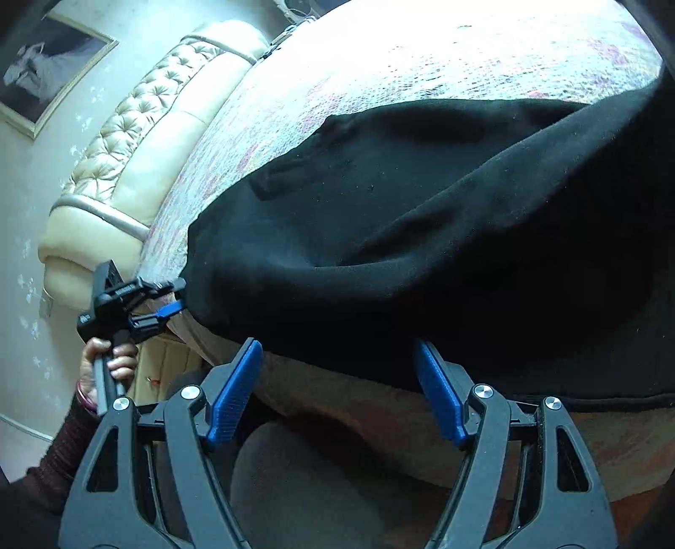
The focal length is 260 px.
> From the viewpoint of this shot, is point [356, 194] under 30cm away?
yes
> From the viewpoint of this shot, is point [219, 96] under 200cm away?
yes
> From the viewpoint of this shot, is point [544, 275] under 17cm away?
yes
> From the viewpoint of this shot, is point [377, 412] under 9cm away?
no
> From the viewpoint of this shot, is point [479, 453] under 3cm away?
no
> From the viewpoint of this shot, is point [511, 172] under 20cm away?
yes
